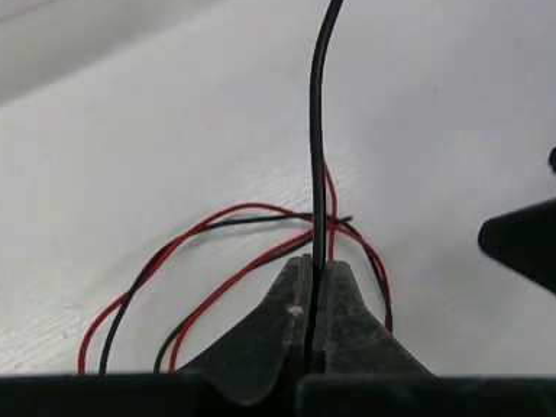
Question: Roughly how far is the surface at (38, 77) from the surface at (249, 84) in the actual scene, in inches?
Answer: 5.1

Question: Roughly how far is the surface at (374, 371) from the surface at (39, 316) in the actual scene, in inches?
Answer: 11.9

Question: Roughly how far is the surface at (430, 272) from the surface at (277, 220) in the actual scene, in inches?
Answer: 4.4

